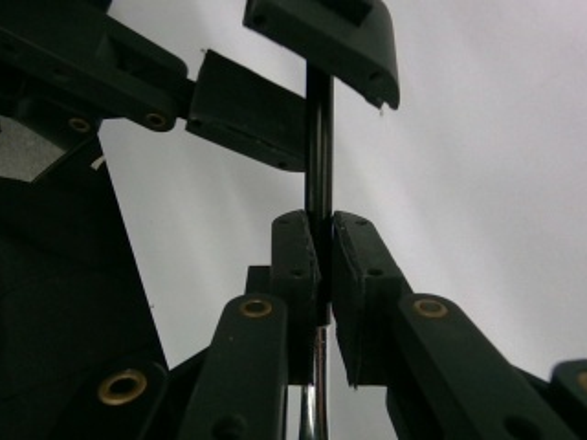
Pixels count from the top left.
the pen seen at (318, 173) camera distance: 0.088 m.
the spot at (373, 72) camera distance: 0.083 m.
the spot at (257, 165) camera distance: 0.196 m.
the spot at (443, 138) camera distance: 0.173 m.
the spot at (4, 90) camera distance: 0.091 m.
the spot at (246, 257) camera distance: 0.188 m.
